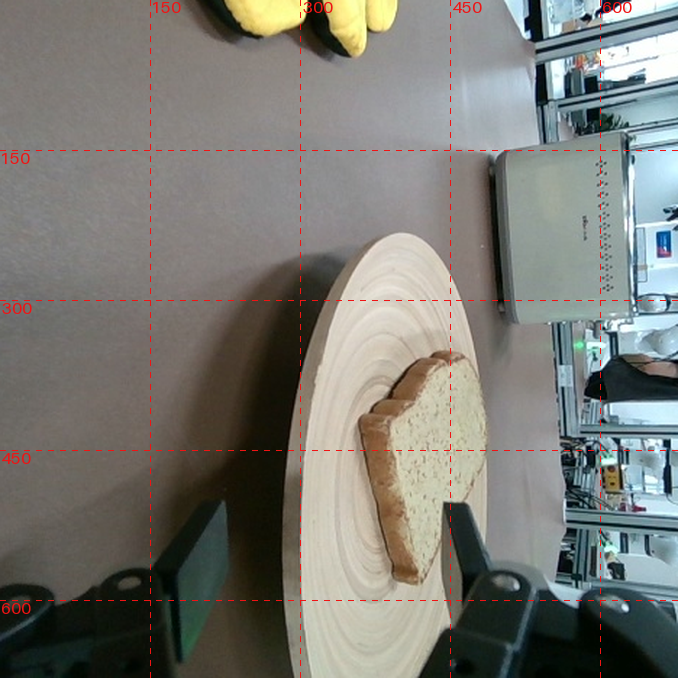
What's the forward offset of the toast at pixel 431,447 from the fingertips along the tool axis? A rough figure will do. 20 cm
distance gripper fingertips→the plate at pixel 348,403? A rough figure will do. 14 cm
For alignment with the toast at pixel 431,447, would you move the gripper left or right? right
